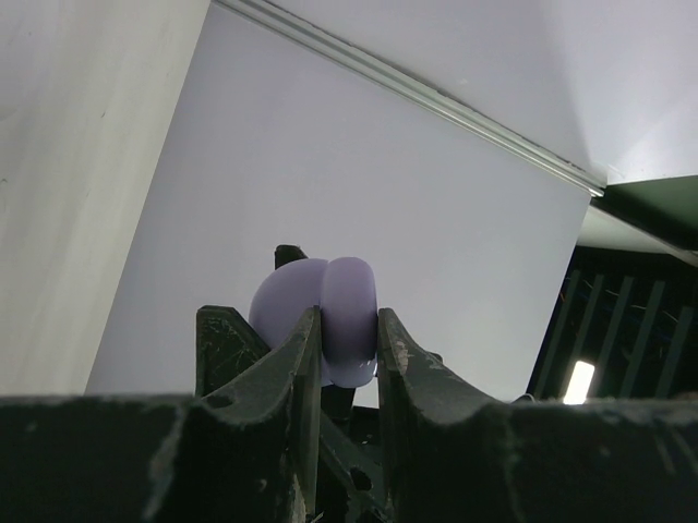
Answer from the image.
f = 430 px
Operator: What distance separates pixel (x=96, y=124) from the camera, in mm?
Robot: About 250mm
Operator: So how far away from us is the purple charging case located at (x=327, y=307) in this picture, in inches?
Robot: About 5.5in
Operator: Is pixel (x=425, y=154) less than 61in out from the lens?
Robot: Yes
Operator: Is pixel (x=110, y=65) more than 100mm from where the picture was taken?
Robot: Yes
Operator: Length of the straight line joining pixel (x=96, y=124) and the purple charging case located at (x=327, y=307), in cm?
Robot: About 20.6cm
